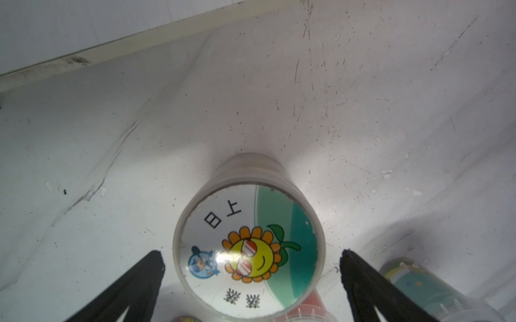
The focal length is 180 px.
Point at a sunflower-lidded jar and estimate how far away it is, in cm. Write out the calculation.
Location: (250, 249)
Edge pixels: (195, 195), (308, 295)
Apparent size = sqrt((308 - 195)^2 + (295 - 195)^2) = 151 px
Real size ≈ 8.2 cm
Depth = focal length * real size / apparent size = 180 * 8.2 / 151 = 9.8 cm
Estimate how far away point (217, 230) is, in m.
0.10
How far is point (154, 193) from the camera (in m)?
0.18
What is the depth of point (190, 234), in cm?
9.6
